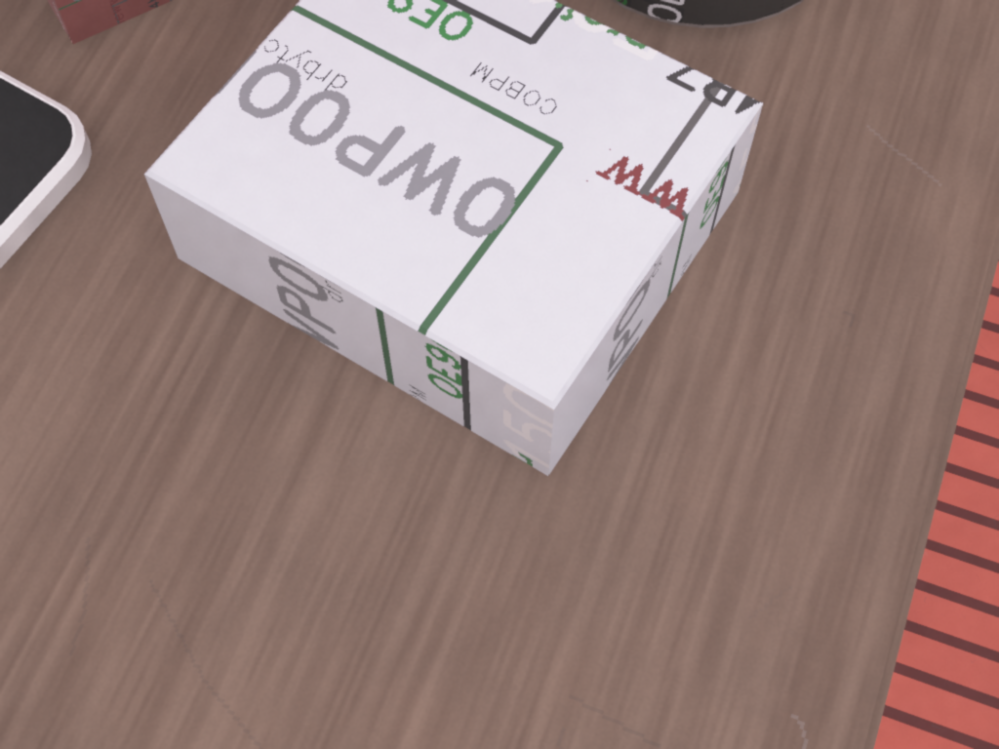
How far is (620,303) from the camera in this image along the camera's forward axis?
238mm

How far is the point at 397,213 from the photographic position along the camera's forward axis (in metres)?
0.25

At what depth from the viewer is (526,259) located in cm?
24.2

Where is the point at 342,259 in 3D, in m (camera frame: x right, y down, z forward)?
(-0.027, -0.020, 0.241)

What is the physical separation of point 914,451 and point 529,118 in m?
0.10

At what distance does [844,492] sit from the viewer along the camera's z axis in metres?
0.26

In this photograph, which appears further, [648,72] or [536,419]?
[648,72]

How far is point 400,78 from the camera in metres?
0.26

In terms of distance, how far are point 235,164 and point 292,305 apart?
1.13 inches

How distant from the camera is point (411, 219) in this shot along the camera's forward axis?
9.65 inches

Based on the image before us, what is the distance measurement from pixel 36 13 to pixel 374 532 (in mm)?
144

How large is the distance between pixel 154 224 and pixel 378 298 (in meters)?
0.07

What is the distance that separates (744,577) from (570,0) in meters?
0.14

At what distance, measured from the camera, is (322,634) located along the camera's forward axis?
0.24 metres

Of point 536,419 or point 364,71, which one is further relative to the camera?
point 364,71

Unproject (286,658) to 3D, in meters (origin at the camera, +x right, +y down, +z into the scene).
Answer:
(-0.037, 0.050, 0.243)

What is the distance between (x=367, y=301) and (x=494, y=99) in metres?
0.05

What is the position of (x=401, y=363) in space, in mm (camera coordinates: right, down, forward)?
(-18, -2, 253)

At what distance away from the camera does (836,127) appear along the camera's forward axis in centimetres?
29.2

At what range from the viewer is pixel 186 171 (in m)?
0.25
